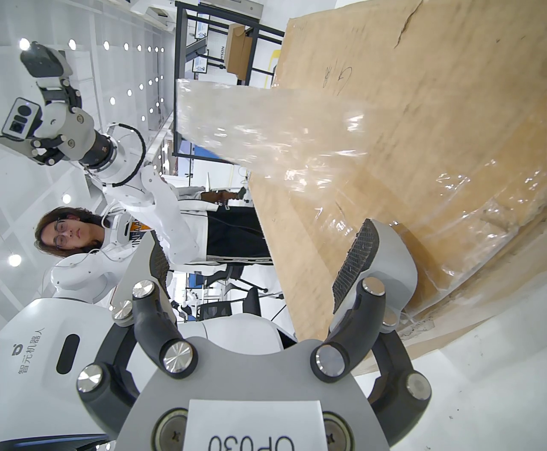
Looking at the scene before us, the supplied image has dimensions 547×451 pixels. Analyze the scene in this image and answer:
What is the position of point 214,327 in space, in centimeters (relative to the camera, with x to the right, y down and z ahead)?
(-12.0, 27.5, 51.6)

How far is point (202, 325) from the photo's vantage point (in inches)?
20.46

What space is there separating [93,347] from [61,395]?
0.284 ft

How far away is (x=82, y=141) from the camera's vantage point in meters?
0.295

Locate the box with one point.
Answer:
(428, 106)

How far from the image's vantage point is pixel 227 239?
1014mm

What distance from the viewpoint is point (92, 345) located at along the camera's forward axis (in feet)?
1.243

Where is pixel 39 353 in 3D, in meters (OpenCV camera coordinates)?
(-0.391, 0.240, 0.329)

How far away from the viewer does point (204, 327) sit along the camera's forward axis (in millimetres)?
515

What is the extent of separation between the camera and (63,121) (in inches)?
10.43

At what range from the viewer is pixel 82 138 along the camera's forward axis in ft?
0.965

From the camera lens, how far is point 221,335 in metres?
0.497
